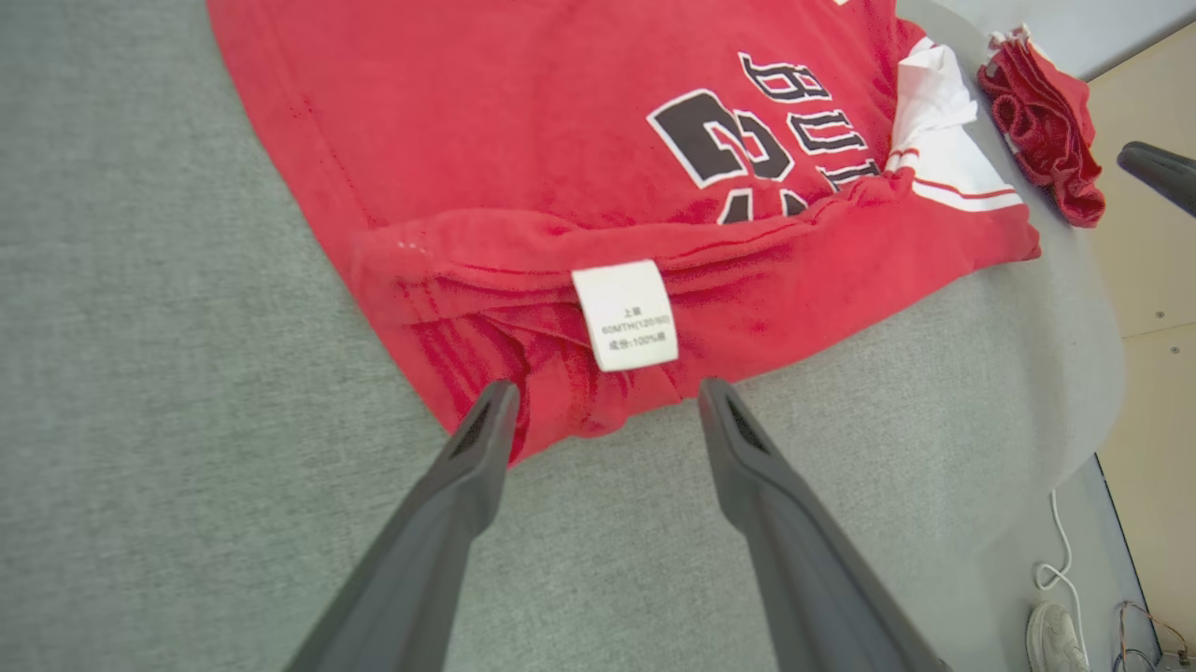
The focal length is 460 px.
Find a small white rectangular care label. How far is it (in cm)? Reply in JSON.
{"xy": [624, 315], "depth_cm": 12.6}
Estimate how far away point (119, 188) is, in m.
0.12
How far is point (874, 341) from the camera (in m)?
0.23
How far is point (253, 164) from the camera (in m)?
0.13
